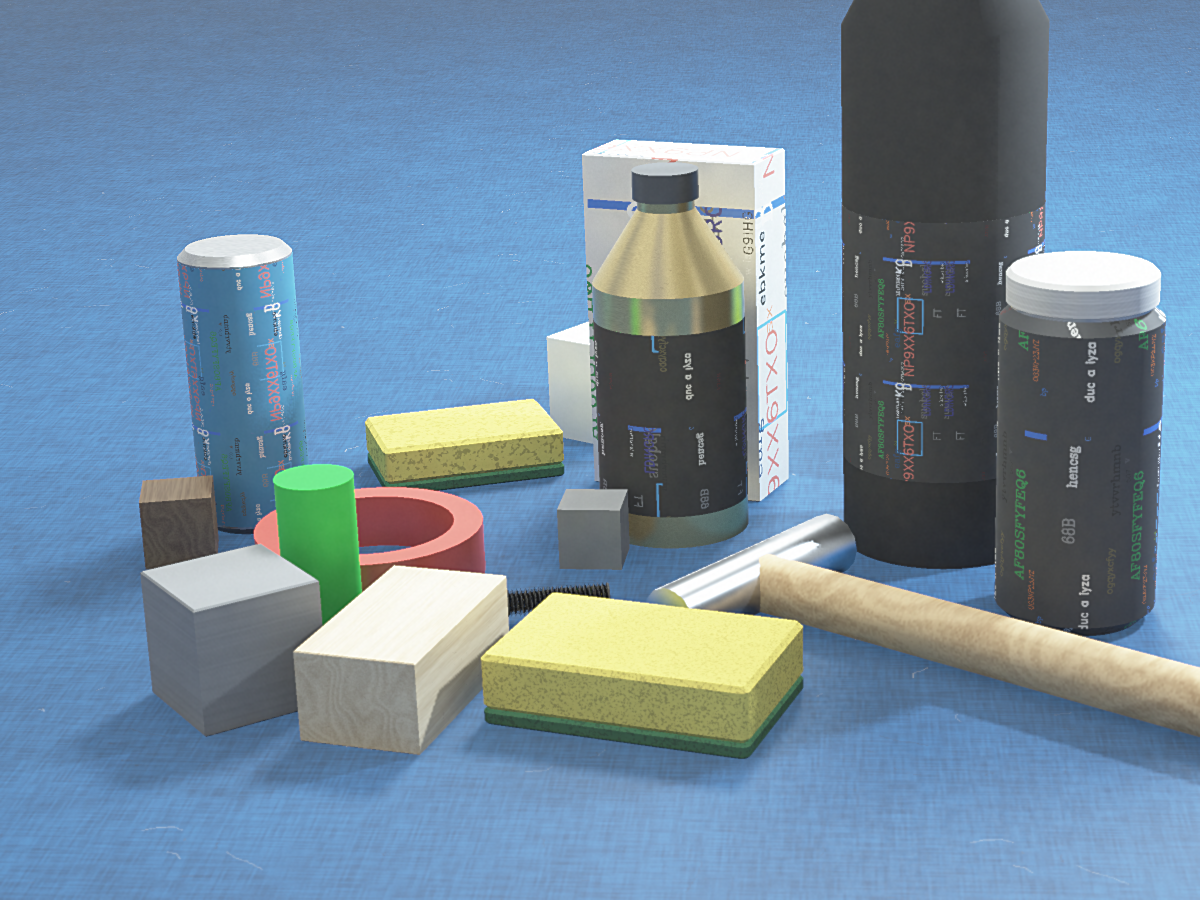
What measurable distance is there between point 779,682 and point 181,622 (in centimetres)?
22.7

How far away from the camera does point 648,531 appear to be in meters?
1.082

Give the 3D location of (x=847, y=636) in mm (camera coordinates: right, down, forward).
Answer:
(100, 76, 966)

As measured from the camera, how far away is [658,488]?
3.523 feet

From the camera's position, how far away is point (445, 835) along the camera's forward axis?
0.821 m

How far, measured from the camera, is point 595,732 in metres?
0.889

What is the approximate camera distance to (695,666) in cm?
88.1

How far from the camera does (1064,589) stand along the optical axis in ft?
3.137

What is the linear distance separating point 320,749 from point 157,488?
24.0 centimetres

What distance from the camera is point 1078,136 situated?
1.977m

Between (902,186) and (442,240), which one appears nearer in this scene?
(902,186)

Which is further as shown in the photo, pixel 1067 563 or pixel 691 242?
pixel 691 242

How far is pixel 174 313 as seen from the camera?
152.5 cm

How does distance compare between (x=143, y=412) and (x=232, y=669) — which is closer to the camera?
(x=232, y=669)

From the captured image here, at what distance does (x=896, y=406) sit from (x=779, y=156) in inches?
5.96

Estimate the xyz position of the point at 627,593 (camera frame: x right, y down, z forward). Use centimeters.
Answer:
(1.2, 6.2, 103.1)

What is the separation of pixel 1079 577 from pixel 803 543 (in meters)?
0.122
